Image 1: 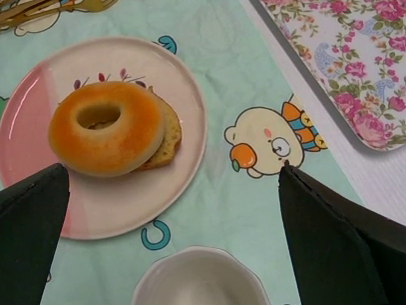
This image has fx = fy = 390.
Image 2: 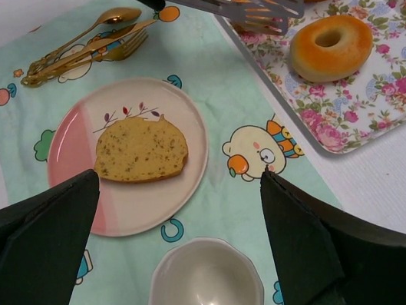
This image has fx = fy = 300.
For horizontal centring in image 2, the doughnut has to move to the left.
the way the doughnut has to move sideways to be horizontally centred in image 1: right.
